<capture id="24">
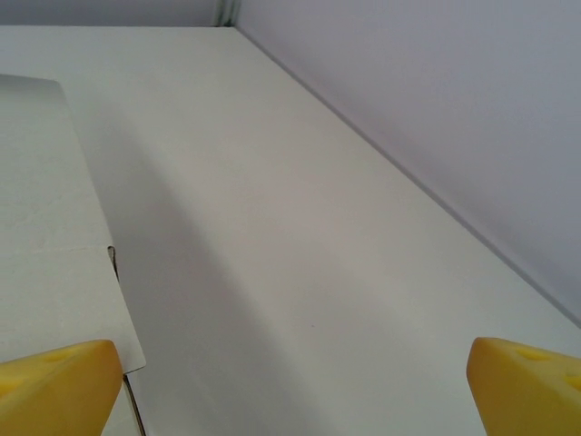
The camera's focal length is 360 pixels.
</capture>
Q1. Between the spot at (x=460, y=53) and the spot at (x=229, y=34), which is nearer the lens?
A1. The spot at (x=460, y=53).

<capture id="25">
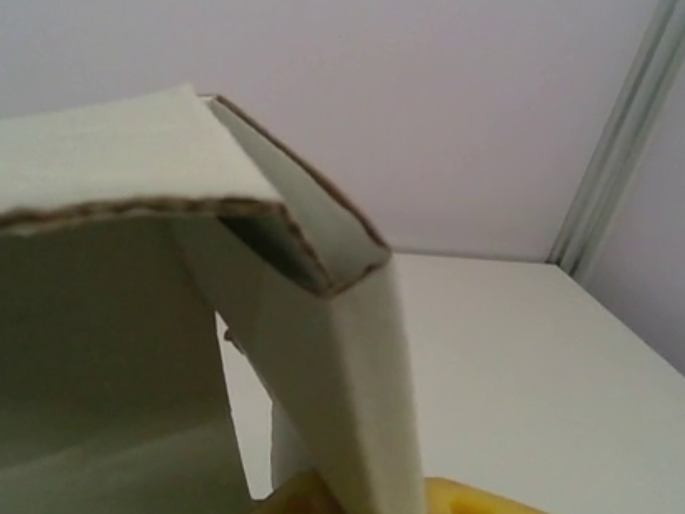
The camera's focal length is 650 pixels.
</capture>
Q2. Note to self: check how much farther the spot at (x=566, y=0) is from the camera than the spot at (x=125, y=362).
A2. 518 millimetres.

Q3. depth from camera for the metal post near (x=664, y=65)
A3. 675 millimetres.

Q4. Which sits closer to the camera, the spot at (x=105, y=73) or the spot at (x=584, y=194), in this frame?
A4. The spot at (x=105, y=73).

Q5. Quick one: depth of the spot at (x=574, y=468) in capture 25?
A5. 410 millimetres.

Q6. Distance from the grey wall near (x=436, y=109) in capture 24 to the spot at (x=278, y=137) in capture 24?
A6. 264 millimetres.

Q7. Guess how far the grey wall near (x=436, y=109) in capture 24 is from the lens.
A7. 569 millimetres.

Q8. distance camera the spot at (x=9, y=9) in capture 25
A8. 497 millimetres.

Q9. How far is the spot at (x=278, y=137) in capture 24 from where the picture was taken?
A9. 521 millimetres.

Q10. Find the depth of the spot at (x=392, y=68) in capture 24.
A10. 594 millimetres.

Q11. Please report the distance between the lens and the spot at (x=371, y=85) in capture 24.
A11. 624 millimetres.

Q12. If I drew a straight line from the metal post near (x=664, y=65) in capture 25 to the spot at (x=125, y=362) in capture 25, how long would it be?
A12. 720 millimetres.

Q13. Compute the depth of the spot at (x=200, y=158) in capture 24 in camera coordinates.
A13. 437 millimetres.

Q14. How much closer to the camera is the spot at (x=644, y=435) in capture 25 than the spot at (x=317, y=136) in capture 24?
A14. 92 millimetres.

